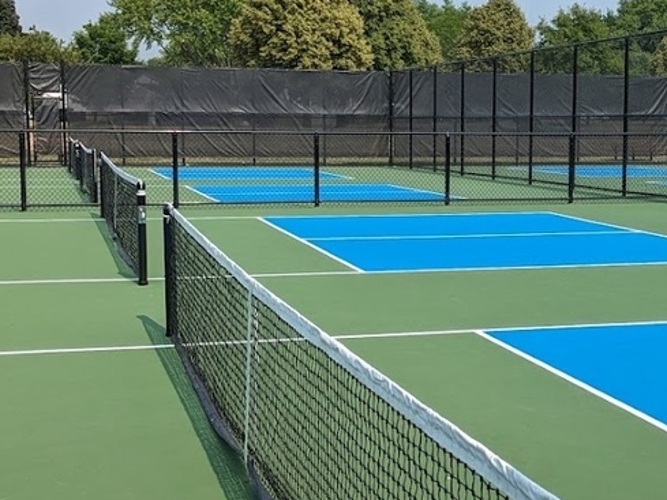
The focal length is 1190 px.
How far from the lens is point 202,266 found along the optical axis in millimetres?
8200

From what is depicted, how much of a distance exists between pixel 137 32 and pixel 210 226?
66.1 metres

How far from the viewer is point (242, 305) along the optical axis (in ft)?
24.2

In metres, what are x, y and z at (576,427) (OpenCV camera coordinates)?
(1.23, 0.90, 5.98)

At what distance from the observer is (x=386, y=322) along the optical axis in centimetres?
898

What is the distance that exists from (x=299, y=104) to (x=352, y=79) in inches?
62.2

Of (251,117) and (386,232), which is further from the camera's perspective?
(251,117)

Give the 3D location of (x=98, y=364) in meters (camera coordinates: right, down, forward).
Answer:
(-1.45, 0.71, 7.62)

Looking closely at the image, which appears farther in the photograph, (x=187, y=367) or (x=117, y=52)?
(x=117, y=52)

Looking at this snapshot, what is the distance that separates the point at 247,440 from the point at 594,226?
11576 millimetres

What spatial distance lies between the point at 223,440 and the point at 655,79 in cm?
2893

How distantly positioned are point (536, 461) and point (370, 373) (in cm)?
182

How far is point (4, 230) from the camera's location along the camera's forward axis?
15533 mm

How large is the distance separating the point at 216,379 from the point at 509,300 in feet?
12.5

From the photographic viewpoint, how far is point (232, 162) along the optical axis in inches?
1202

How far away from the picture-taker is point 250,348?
18.0 ft

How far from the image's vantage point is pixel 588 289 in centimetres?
1050

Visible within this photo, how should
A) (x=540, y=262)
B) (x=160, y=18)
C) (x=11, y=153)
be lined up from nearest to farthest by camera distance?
1. (x=540, y=262)
2. (x=11, y=153)
3. (x=160, y=18)

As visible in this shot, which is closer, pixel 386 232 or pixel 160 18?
pixel 386 232

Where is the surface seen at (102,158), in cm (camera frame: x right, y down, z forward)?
(-334, -134, 1776)

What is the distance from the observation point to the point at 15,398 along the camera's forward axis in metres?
6.78

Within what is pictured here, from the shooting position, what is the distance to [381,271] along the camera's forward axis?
11719 millimetres

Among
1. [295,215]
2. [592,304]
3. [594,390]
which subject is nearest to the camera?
[594,390]
